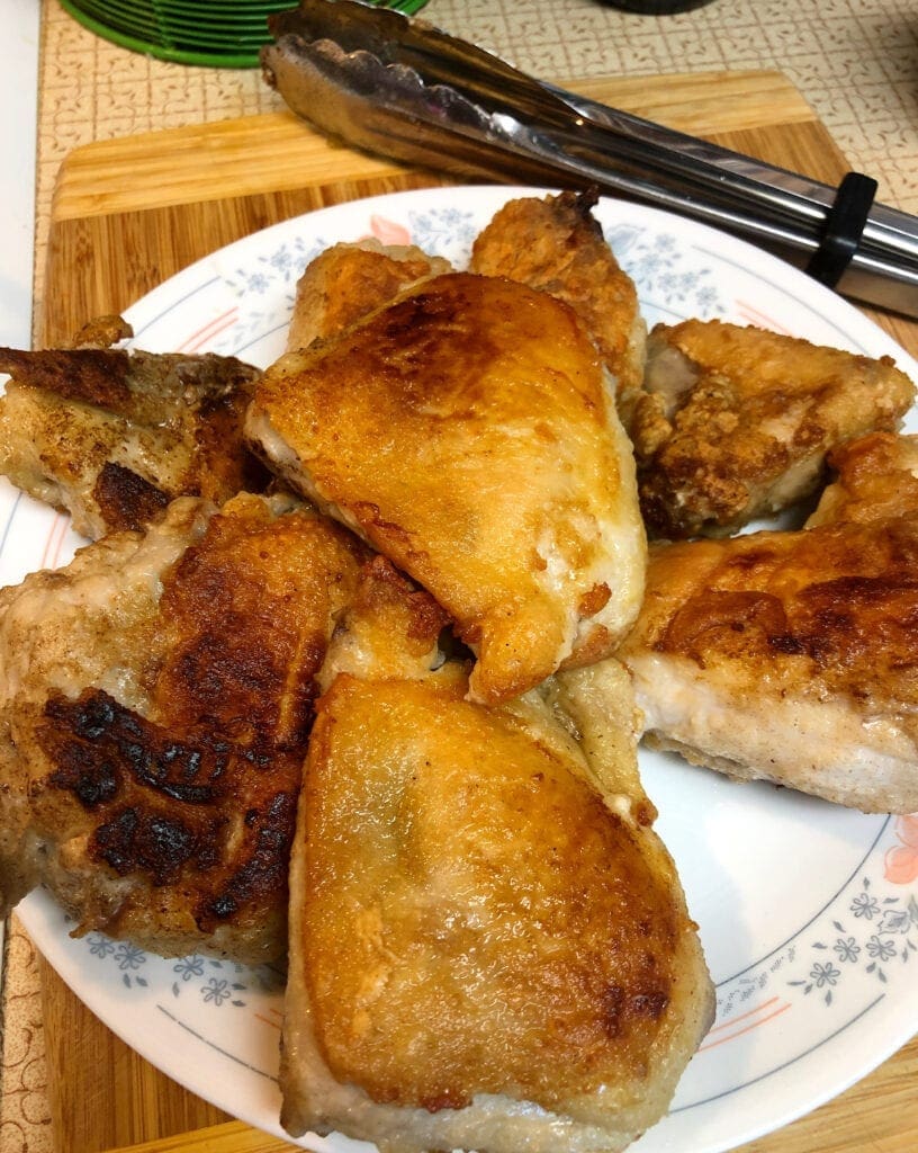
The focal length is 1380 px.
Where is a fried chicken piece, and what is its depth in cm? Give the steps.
Location: (475, 467)
Opposite edges: (357, 325), (617, 636)
Size in pixels = sqrt((617 - 357)**2 + (636 - 325)**2) = 405 px
Real size ~ 10.8 cm
Distance = focal length * real size / size in pixels = 1380 * 10.8 / 405 = 36.8 cm
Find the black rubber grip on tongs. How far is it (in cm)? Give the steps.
Location: (843, 229)
Opposite edges: (821, 283), (863, 176)
Size in pixels = sqrt((863 - 821)**2 + (283 - 176)**2) = 115 px
Real size ~ 4.2 cm
Distance = focal length * real size / size in pixels = 1380 * 4.2 / 115 = 50.4 cm
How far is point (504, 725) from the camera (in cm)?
35.1
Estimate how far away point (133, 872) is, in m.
0.35
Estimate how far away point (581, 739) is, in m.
0.37
